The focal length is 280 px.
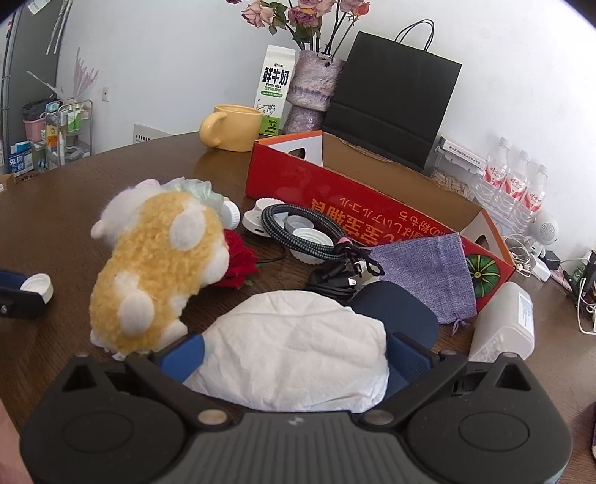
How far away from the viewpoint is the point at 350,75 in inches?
22.27

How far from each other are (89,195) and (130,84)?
3.975ft

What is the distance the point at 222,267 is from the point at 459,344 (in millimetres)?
220

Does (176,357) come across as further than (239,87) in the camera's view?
No

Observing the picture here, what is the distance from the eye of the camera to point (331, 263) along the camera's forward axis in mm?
246

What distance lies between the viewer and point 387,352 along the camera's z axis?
0.132 metres

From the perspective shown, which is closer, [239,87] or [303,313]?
[303,313]

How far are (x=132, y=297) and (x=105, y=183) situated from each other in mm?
270

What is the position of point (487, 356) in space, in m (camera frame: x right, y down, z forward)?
(0.161, 0.092, 0.183)

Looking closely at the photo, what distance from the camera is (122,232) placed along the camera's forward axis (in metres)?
0.139

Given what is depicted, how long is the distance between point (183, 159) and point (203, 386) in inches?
14.97

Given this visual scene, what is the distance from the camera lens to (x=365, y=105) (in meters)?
0.579

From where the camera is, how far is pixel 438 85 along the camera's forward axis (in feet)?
1.567

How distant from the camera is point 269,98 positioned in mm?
616

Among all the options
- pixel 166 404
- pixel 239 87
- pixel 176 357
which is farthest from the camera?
pixel 239 87

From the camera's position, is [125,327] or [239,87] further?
[239,87]

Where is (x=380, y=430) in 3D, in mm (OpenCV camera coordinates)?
(18, 40, 49)

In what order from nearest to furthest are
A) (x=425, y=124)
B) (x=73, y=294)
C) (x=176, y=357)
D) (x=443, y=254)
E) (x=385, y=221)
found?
1. (x=176, y=357)
2. (x=73, y=294)
3. (x=443, y=254)
4. (x=385, y=221)
5. (x=425, y=124)

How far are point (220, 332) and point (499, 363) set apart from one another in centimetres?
13.9

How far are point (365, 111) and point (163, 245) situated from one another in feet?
1.923

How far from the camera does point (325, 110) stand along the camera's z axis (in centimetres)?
63.8

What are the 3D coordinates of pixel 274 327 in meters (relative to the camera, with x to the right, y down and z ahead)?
(-0.013, 0.048, 0.153)

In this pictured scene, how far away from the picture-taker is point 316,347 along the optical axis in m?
0.138
